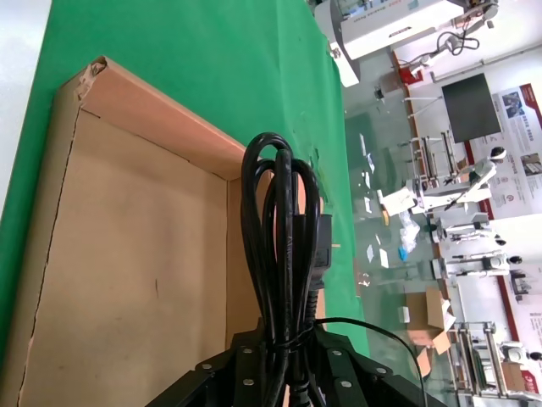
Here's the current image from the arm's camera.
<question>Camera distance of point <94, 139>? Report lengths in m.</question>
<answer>0.223 meters</answer>
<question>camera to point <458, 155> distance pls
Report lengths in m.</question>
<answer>6.257 meters</answer>
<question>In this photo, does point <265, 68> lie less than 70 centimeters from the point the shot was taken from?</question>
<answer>yes</answer>
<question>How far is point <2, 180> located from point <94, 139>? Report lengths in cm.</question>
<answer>6.2 centimeters</answer>
